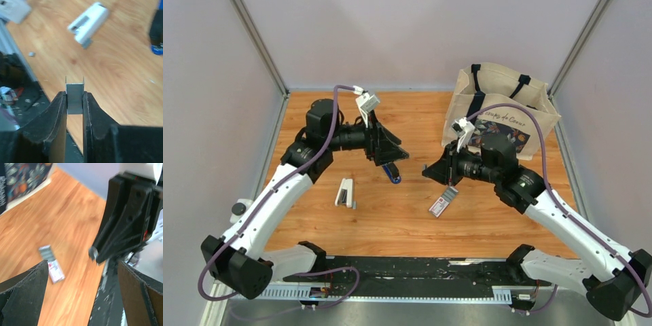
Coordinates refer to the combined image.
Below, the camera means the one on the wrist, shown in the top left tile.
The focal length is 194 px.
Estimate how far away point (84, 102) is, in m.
0.12
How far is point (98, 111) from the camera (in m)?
0.10
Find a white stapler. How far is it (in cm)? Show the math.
Pixel: (88, 24)
Endpoints: (74, 39), (106, 8)
Apparent size = √((106 - 74)² + (39 - 8)²) = 45 px
True size ≈ 10.4 cm
Depth = focal length × true size / apparent size = 194 × 10.4 / 45 = 44.8 cm
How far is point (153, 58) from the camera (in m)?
0.39
